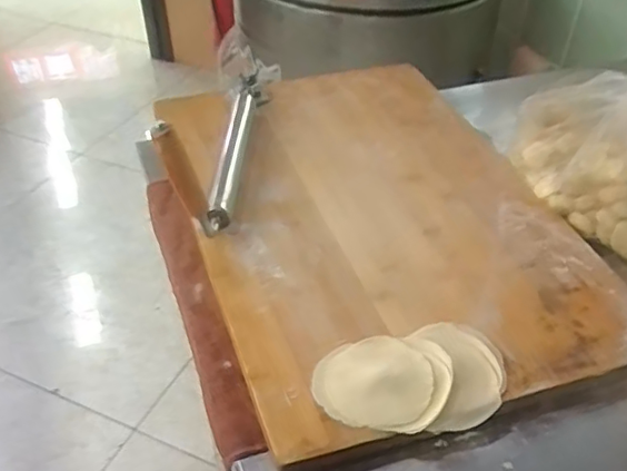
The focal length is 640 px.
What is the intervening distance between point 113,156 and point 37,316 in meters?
0.728

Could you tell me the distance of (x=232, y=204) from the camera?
0.576 m

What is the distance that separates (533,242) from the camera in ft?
1.861

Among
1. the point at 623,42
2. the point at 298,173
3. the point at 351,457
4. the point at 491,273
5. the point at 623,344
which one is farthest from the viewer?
the point at 623,42

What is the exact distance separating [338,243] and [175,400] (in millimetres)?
1033

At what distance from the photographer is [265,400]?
0.424 meters

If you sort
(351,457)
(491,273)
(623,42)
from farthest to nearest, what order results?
(623,42) → (491,273) → (351,457)

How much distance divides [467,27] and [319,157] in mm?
643

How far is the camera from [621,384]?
1.550 feet

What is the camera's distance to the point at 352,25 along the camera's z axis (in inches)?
44.66

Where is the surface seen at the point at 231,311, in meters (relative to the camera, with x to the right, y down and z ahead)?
(-0.063, 0.060, 0.495)

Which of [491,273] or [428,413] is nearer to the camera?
[428,413]

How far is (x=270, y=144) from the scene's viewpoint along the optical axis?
68.6cm

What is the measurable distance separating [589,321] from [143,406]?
3.940 feet

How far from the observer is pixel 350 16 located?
44.46 inches

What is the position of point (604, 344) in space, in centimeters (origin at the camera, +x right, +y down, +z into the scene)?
(21.9, 8.3, 47.7)

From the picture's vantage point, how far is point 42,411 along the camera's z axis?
1468 mm

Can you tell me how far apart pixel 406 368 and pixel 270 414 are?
0.099 m

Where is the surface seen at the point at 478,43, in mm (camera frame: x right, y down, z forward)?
(302, -345, 1217)

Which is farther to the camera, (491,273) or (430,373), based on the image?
(491,273)

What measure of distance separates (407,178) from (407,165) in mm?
23

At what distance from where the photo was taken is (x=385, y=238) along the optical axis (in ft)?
1.851

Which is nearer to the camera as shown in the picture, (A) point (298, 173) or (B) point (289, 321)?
(B) point (289, 321)
